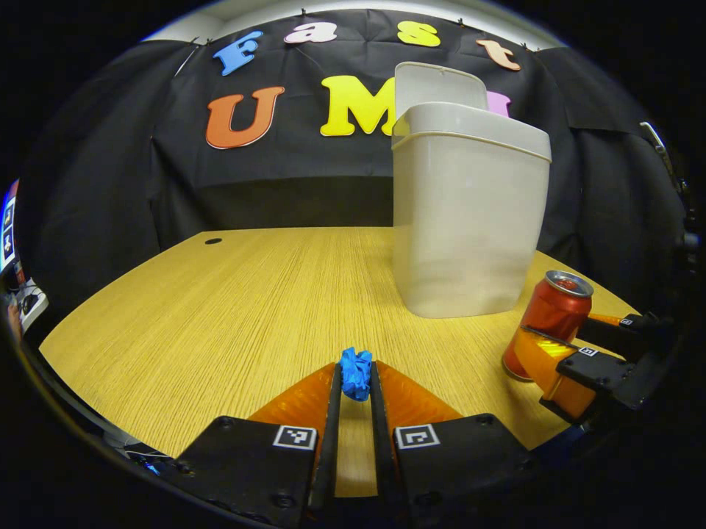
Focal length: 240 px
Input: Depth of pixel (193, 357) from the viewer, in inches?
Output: 7.6 inches.
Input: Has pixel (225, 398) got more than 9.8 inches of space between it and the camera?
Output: Nope.
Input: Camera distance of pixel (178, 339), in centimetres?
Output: 21.4 centimetres.
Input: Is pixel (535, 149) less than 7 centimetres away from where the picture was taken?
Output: Nope.
